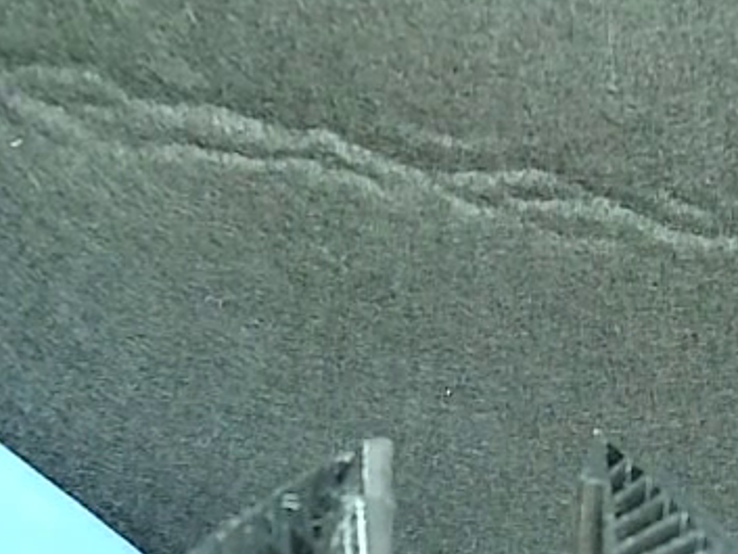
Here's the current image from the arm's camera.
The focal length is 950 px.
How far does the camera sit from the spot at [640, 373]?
202 mm
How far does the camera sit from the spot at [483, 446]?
206 mm
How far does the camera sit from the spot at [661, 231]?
198 mm
